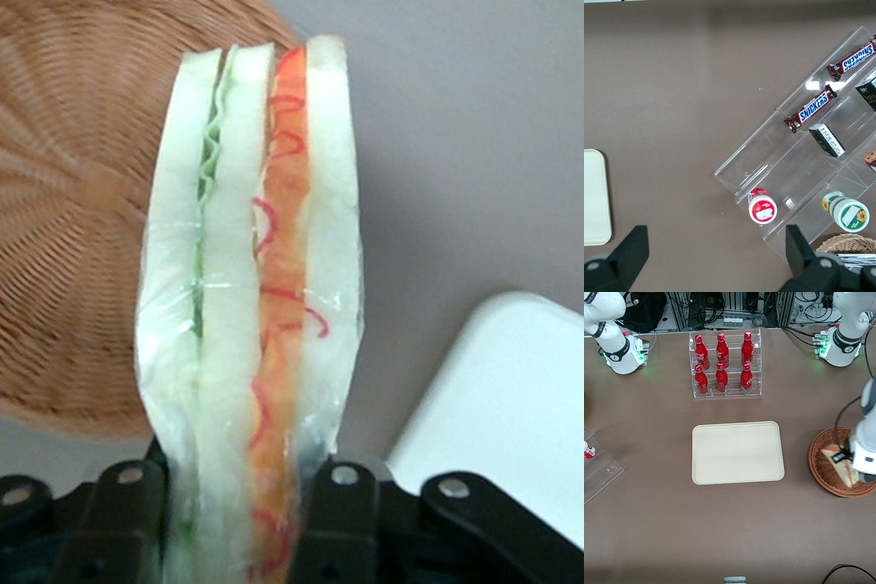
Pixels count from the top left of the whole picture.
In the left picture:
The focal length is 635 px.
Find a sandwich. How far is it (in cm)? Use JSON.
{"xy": [250, 294], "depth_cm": 13.0}
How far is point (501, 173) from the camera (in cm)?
38.6
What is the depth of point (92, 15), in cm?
37.0
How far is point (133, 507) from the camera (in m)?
0.107
